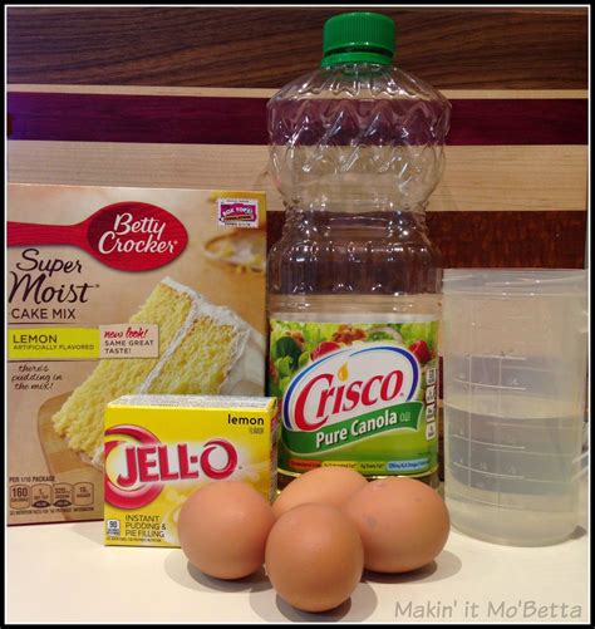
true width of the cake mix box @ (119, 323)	6.3 inches.
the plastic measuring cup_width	2.9 inches.
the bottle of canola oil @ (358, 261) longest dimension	11.2 inches.
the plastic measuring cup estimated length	5.6 inches.
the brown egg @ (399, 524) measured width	1.9 inches.
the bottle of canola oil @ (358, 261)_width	4.1 inches.
